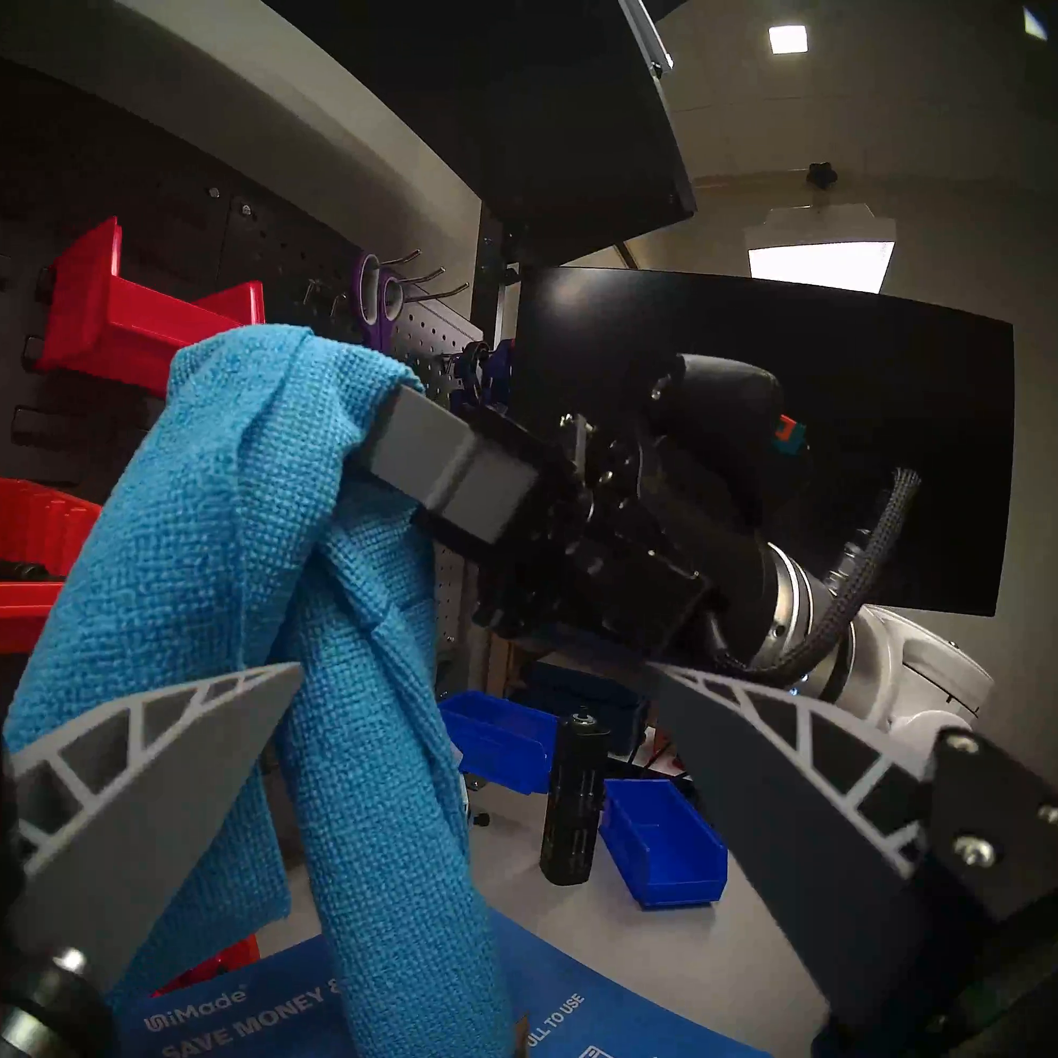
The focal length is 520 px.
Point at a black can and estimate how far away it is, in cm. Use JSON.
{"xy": [582, 740], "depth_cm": 58.7}
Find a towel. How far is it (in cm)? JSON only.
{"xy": [237, 548], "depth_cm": 10.9}
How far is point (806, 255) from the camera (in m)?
0.925
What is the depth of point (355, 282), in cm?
44.8
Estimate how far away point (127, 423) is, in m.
0.380
